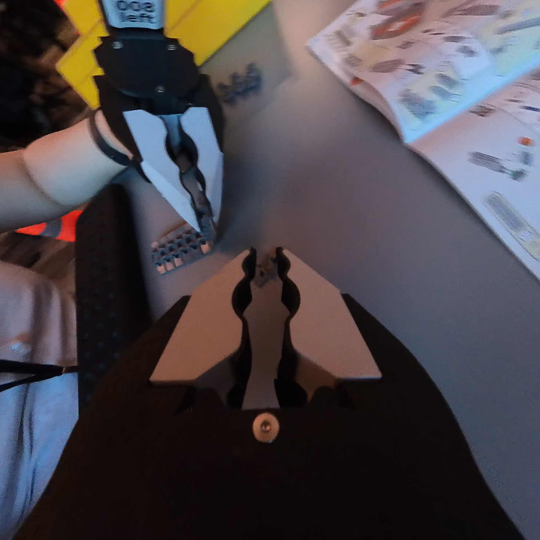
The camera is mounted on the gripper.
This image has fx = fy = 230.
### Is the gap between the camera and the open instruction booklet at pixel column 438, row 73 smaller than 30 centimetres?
yes

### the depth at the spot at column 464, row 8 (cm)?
16.3

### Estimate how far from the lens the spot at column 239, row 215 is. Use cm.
22.7

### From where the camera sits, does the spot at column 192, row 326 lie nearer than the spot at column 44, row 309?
yes

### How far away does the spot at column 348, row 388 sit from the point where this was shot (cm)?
6.2

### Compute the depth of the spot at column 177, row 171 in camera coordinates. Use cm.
17.7

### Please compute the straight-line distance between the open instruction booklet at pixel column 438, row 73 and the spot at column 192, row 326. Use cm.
22.7

